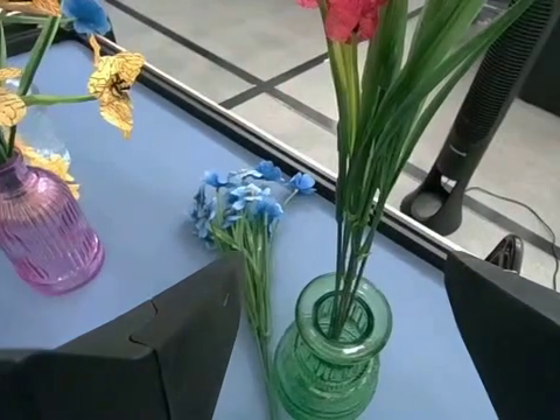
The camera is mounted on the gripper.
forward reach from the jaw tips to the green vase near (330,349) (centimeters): 4.9
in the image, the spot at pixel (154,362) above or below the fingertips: below
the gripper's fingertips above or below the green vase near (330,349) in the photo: above
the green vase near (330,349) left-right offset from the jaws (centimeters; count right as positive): -0.5
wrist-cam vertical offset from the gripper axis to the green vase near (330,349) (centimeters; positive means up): -7.1
